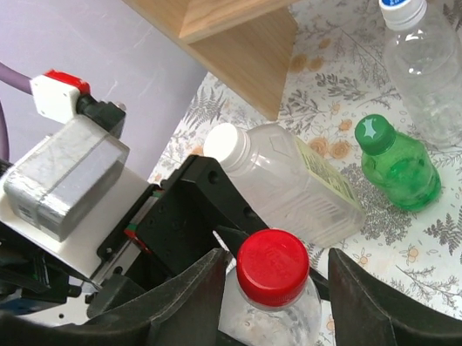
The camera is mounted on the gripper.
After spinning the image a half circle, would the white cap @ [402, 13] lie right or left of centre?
Left.
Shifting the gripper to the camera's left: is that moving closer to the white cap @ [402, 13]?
No.
